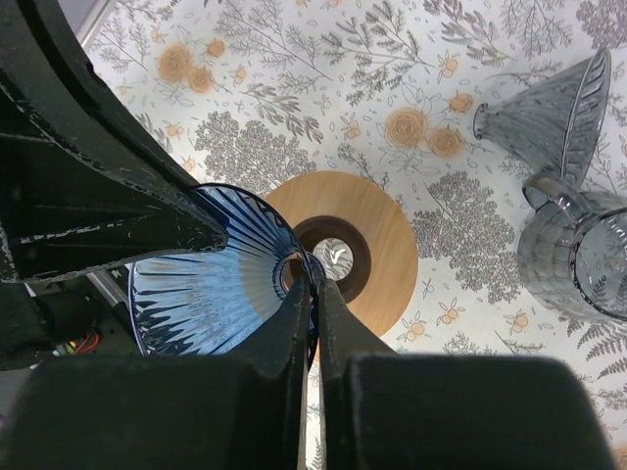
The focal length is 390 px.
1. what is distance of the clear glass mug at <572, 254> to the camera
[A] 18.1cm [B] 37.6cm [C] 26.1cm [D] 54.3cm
[C] 26.1cm
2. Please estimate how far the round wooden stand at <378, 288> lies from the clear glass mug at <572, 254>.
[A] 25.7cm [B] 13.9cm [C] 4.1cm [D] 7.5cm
[B] 13.9cm
